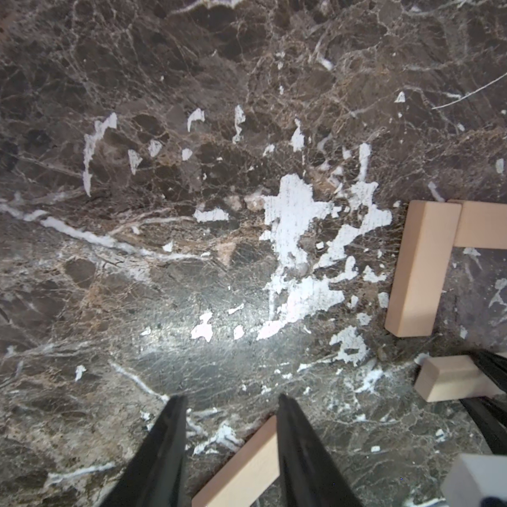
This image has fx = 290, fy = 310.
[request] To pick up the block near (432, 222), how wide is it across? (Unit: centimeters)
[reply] 3.3
